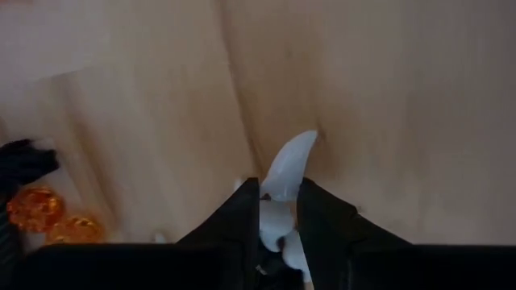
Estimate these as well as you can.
Q: So how far away from us is the white trinket seen at 288,164 in this picture?
(A) 32 cm (B) 11 cm (C) 19 cm (D) 6 cm
A: B
Q: Looking at the wrist feed, should the fingers be moved up or down to point at the white trinket seen at 288,164?
(A) up (B) down
A: A
